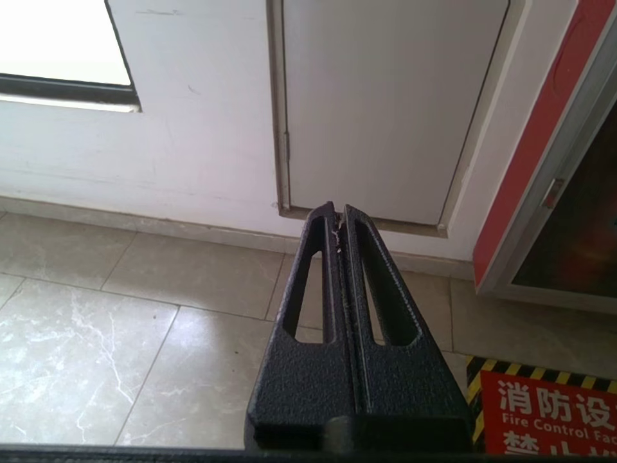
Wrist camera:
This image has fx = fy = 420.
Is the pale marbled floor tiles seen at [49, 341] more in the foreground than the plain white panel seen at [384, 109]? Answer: Nope
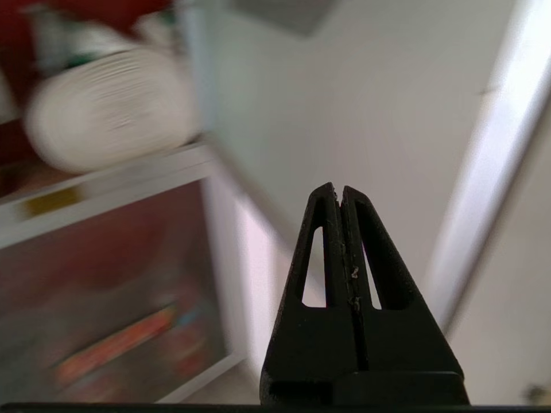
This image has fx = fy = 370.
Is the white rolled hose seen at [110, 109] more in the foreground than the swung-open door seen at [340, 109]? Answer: Nope
